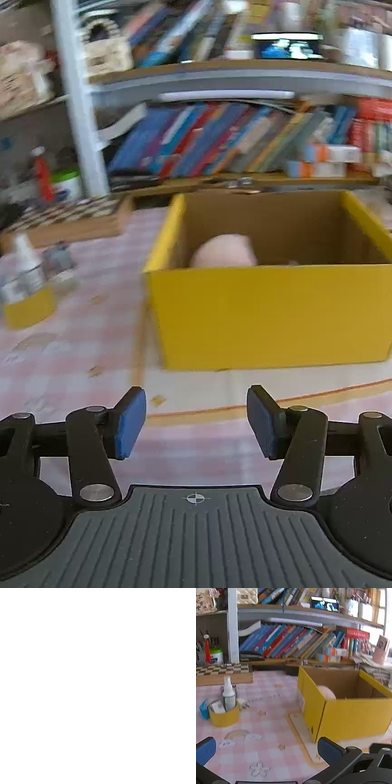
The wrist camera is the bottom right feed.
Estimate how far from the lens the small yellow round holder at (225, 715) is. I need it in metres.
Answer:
The distance between the lens and the small yellow round holder at (225, 715) is 0.364 metres.
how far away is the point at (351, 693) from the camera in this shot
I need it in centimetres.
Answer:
The distance between the lens and the point at (351, 693) is 57.6 centimetres.
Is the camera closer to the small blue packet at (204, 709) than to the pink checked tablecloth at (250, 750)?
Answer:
no
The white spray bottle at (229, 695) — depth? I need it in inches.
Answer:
The white spray bottle at (229, 695) is at a depth of 14.9 inches.
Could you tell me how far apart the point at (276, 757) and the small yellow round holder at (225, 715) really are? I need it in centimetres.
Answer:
The distance separating the point at (276, 757) and the small yellow round holder at (225, 715) is roughly 16.7 centimetres.
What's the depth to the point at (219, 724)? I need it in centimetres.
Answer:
The distance between the lens and the point at (219, 724) is 36.3 centimetres.
